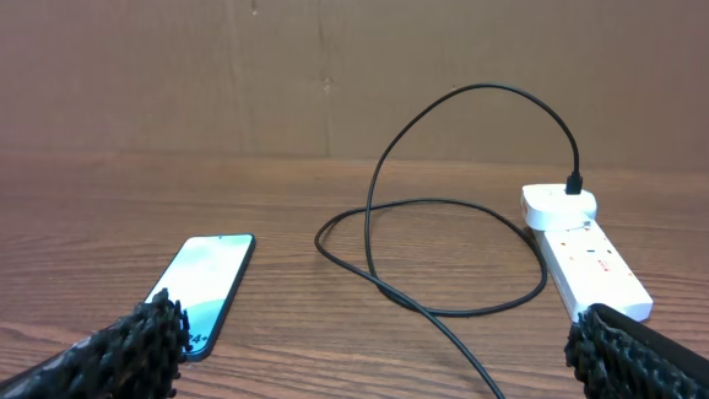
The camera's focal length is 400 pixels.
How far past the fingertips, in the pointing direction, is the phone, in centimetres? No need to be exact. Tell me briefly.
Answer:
23 centimeters in the pointing direction.
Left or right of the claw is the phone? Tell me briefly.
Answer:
Left.
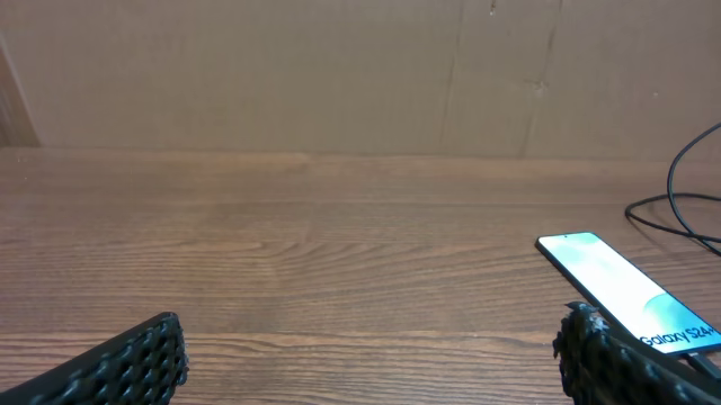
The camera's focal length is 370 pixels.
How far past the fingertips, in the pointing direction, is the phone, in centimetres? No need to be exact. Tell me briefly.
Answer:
18 centimeters in the pointing direction.
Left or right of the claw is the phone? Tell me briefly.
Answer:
Right.
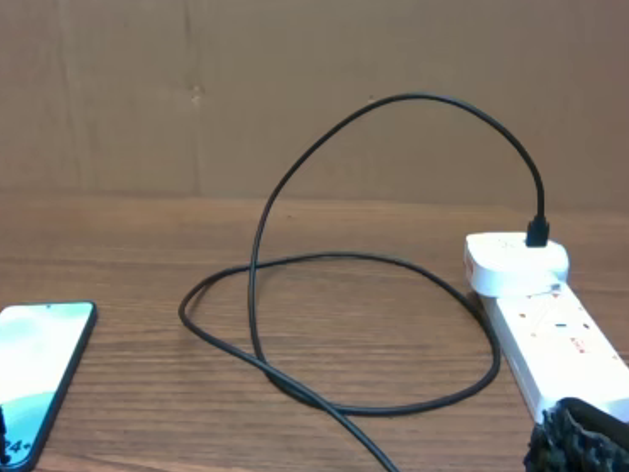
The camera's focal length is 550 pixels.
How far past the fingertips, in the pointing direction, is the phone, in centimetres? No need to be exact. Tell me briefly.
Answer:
23 centimeters in the pointing direction.
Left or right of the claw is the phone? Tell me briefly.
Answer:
Left.
